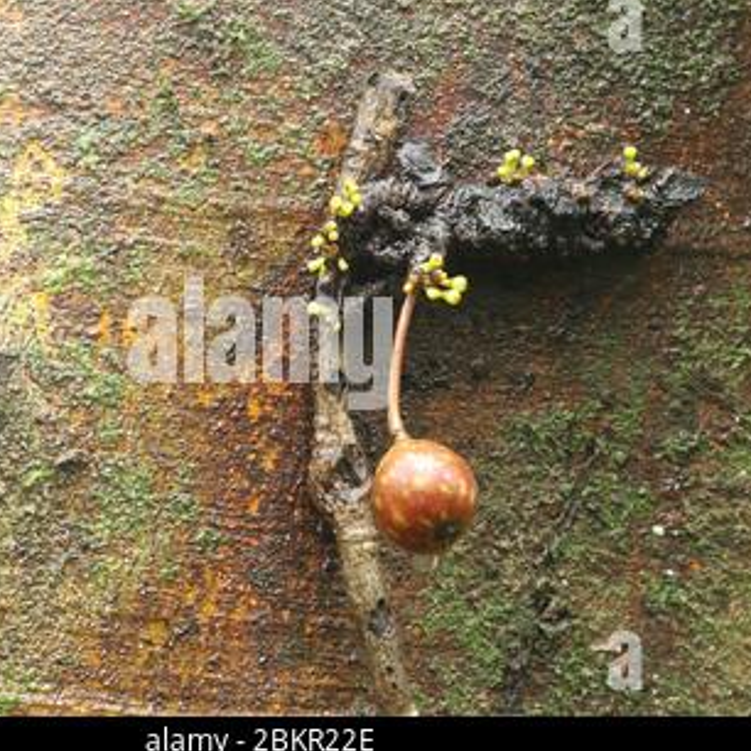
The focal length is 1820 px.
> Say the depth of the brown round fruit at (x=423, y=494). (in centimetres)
48.8 cm
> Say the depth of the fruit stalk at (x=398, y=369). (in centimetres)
51.4 cm
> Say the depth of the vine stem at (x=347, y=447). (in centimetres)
51.6 cm
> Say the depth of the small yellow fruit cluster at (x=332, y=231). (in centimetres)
52.2 cm
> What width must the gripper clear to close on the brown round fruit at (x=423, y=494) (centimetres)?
3.0 cm
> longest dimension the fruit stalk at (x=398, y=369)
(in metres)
0.040 m
